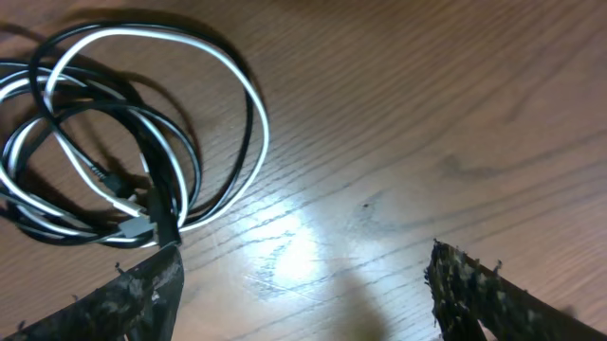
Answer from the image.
The estimated depth of pixel column 399, row 183 from the camera is 23 cm.
Pixel column 145, row 111 has a depth from the camera of 19 cm.
Judging by eye, pixel column 151, row 188 is 21 cm from the camera.
From where the picture was taken, pixel column 45, row 80 is about 18 cm away.
